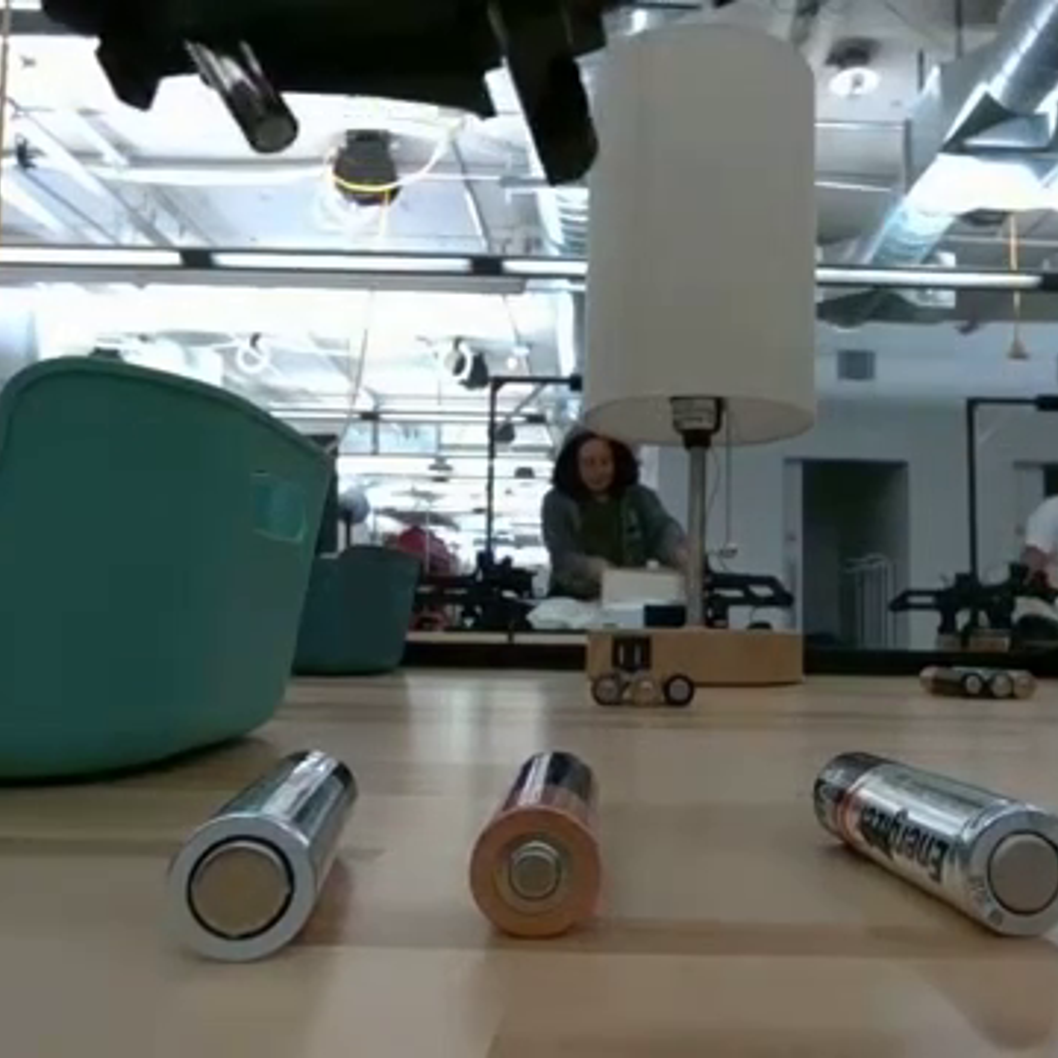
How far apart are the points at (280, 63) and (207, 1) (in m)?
0.023
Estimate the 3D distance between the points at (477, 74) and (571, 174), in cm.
6.7
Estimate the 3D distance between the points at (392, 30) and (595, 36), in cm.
5.6
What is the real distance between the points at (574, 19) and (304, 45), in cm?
7.4
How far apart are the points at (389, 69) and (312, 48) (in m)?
0.021
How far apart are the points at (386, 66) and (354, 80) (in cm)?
1.4
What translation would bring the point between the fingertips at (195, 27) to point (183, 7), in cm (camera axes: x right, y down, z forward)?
0.2, 0.0, -1.0
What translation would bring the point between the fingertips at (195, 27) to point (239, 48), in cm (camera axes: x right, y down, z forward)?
1.0, 0.3, 0.4
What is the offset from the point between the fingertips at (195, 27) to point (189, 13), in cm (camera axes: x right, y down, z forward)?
0.3, 0.2, -1.1
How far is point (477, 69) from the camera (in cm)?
26.2
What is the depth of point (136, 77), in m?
0.457
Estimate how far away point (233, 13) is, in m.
0.242
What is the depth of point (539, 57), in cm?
28.4
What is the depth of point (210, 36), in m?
0.262
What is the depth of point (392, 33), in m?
0.263
